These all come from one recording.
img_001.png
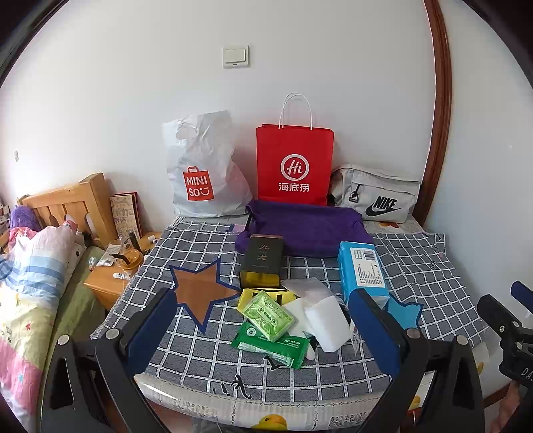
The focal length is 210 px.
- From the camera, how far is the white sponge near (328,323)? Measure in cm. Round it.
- Roughly 28 cm from the viewpoint.
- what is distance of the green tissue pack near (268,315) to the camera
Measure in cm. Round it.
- Around 31 cm.
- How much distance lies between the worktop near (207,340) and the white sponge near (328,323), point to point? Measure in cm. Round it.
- Somewhere around 21 cm.
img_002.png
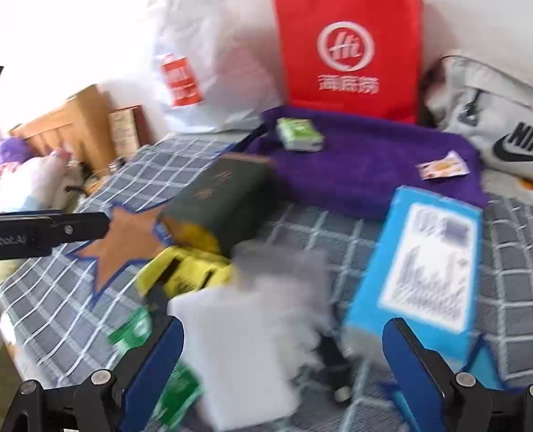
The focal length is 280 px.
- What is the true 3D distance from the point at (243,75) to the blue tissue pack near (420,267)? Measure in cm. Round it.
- Estimated: 42 cm.
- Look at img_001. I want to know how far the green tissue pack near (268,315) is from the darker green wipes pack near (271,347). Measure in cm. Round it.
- It's about 6 cm.
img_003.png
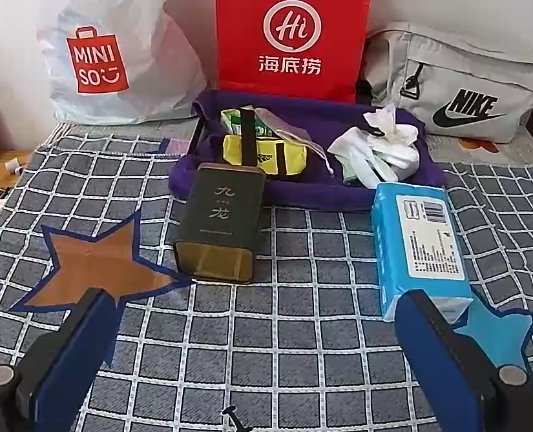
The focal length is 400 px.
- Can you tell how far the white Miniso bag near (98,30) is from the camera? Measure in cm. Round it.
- Around 45 cm.
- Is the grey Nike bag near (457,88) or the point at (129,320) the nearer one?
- It's the point at (129,320).
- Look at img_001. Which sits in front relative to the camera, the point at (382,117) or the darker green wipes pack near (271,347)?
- The darker green wipes pack near (271,347) is in front.
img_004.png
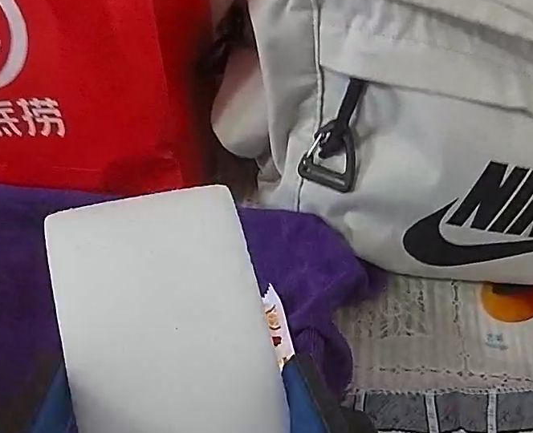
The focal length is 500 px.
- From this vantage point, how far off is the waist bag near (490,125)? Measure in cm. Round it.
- About 23 cm from the camera.
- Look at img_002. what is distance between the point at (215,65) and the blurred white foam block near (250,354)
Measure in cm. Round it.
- Roughly 43 cm in a straight line.
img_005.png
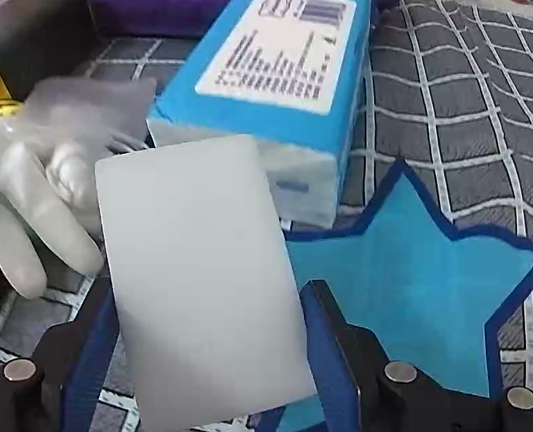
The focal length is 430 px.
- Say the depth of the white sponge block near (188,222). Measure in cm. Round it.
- The depth is 11 cm.
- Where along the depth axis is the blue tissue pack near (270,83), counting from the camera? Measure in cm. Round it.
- The camera is 19 cm from the blue tissue pack near (270,83).
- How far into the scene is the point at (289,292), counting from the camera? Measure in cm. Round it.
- Approximately 11 cm.
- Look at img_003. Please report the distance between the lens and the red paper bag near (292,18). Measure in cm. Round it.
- 53 cm.
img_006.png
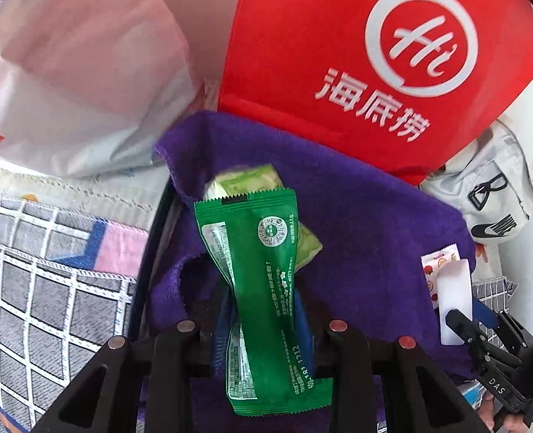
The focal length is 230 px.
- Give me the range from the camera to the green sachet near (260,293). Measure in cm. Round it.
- The depth is 10 cm.
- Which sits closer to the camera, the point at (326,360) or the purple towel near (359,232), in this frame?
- Should be the point at (326,360).
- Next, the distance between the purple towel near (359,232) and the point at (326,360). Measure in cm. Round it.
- My estimate is 15 cm.
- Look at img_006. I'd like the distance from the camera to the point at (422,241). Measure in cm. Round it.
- Its depth is about 22 cm.
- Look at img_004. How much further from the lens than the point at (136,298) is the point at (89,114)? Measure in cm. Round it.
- Just about 16 cm.
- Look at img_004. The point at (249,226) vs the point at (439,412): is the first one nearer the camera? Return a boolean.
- false
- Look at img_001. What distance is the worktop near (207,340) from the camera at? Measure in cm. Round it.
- The worktop near (207,340) sits about 32 cm away.
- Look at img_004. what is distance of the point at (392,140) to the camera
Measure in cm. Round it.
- It's roughly 25 cm from the lens.
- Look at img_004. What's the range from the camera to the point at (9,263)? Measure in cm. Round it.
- I'd estimate 30 cm.
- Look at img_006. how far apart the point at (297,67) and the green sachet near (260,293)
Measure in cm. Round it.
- Around 14 cm.
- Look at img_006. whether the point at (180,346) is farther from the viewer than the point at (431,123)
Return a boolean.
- false
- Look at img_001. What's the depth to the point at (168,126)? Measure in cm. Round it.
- Approximately 49 cm.
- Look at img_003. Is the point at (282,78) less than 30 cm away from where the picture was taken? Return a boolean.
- false
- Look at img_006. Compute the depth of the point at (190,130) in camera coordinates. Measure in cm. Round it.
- Approximately 15 cm.
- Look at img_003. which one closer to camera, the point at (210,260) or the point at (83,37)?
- The point at (210,260), it seems.
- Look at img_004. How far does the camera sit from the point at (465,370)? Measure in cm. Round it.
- Estimated at 26 cm.
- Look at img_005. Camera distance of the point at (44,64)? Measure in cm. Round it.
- 27 cm from the camera.
